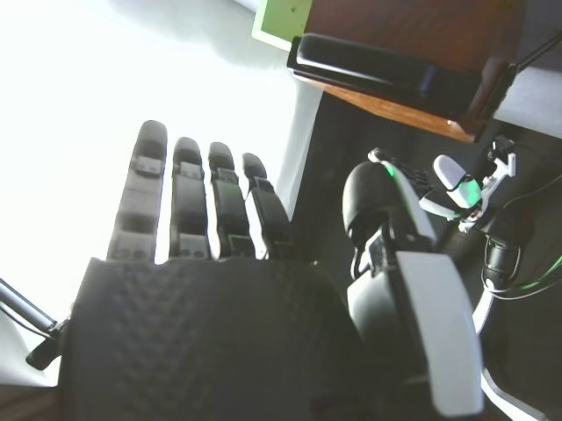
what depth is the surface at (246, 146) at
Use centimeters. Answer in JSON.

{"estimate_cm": 48.1}

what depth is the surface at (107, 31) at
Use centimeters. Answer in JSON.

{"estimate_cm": 36.6}

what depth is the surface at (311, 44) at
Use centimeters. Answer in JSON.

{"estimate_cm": 17.3}

